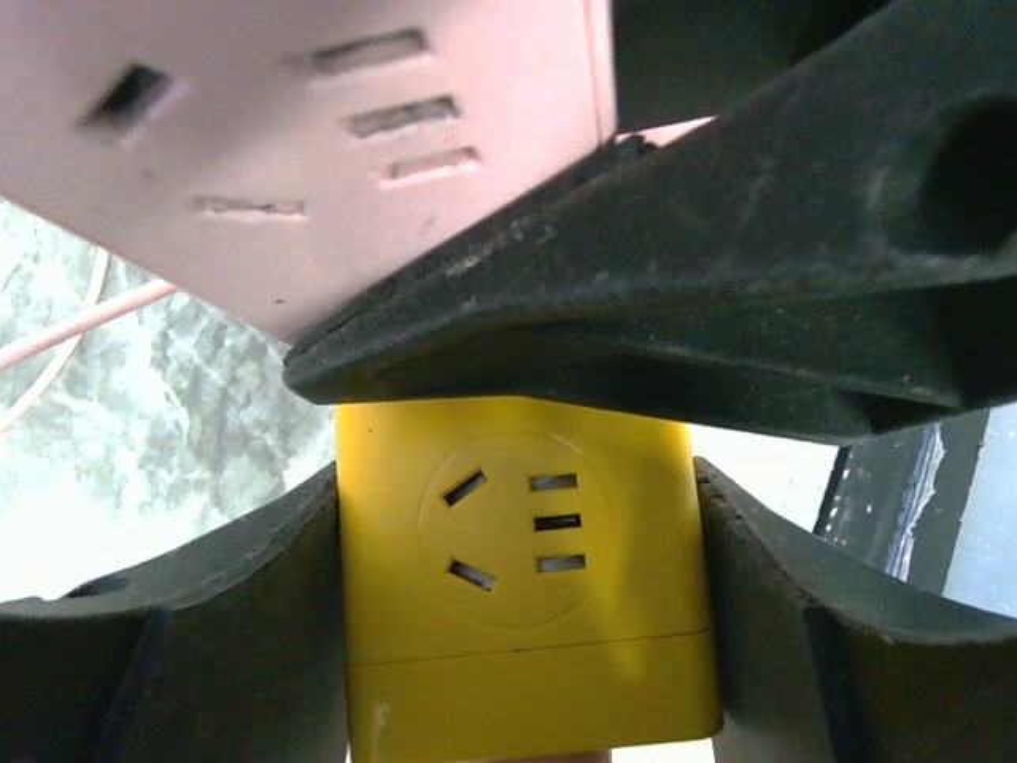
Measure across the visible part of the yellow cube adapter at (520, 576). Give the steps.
Real span ≈ 5.7 cm
Opposite edges: (345, 585), (702, 567)
Apparent span = √((702 - 345)² + (585 - 567)²) = 357 px
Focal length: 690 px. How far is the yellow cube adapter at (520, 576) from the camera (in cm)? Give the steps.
Distance from the camera = focal length × real span / apparent span = 690 × 5.7 / 357 = 11.0 cm
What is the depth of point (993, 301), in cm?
6.5
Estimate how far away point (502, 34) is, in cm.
4.2
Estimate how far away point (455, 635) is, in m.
0.10
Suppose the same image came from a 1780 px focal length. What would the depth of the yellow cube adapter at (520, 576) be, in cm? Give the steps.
Distance from the camera = focal length × real span / apparent span = 1780 × 5.7 / 357 = 28.4 cm
